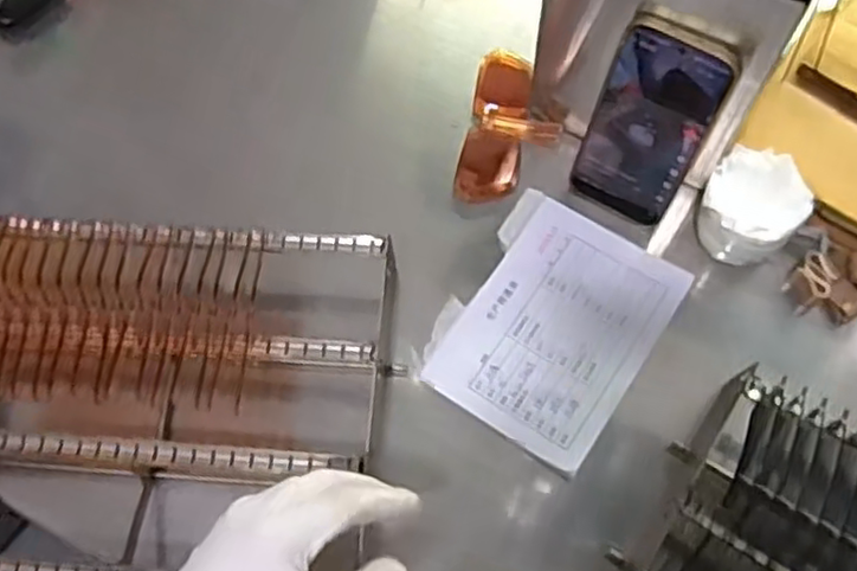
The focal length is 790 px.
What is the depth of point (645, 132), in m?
0.534
